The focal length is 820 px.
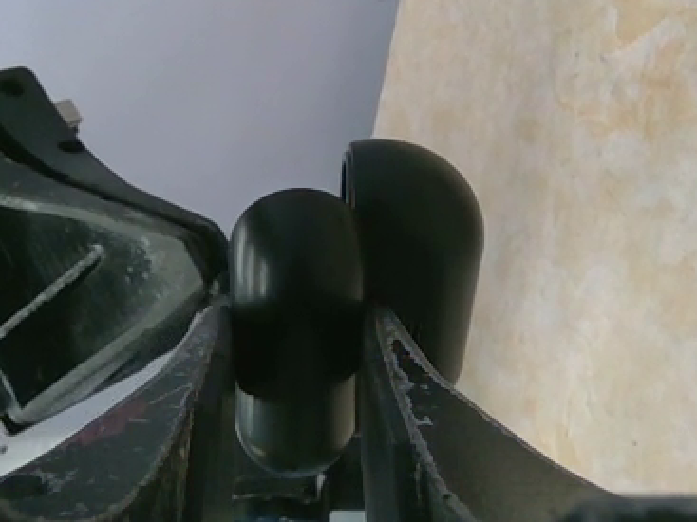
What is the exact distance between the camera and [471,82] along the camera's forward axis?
51.8cm

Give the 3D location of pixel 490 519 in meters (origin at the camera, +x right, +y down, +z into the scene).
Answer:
(0.011, 0.019, 0.063)

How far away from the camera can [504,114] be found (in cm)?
47.4

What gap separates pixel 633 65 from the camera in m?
0.359

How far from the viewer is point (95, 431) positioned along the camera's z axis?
0.295 feet

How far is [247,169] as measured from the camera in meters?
0.741

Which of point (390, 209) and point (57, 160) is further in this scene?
point (57, 160)

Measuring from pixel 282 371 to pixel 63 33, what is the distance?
0.599 m

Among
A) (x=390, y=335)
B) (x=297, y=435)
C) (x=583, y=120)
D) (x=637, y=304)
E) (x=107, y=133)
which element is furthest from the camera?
(x=107, y=133)

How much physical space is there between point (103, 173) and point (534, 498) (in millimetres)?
176

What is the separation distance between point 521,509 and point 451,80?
0.504 meters

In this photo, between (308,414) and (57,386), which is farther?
(57,386)

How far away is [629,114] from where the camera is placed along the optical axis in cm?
35.9

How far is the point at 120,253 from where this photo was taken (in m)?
0.191

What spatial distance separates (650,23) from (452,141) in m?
0.200

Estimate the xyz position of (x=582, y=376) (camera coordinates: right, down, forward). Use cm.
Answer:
(10.7, 5.2, 38.4)

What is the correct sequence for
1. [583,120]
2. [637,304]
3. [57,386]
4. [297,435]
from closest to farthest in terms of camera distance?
[297,435] → [57,386] → [637,304] → [583,120]

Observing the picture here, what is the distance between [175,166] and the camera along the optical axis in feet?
2.375

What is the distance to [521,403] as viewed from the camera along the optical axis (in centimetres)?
43.5

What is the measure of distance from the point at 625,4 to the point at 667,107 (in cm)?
6.2

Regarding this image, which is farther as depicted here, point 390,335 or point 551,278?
point 551,278

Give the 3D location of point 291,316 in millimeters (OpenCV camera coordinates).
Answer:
(-9, 9, 131)

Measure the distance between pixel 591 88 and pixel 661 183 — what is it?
75mm
